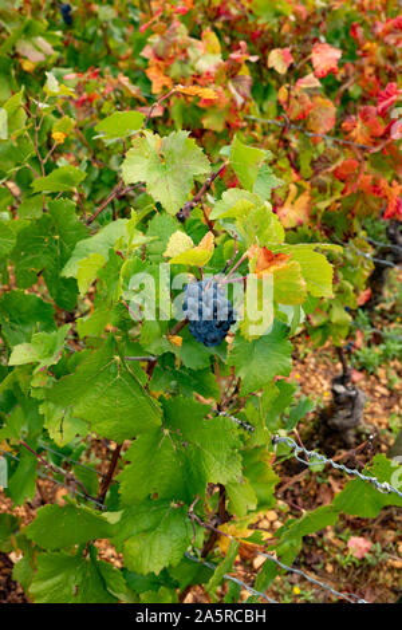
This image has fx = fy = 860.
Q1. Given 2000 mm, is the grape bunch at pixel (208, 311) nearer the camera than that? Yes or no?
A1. yes

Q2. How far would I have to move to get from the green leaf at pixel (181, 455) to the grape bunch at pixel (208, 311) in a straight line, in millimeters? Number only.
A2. 254

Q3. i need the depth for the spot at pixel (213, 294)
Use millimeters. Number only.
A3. 1046

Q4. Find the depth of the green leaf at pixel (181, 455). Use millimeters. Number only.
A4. 1200

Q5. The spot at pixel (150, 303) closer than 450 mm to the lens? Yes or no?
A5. no

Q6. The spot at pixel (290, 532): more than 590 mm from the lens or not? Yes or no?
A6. yes

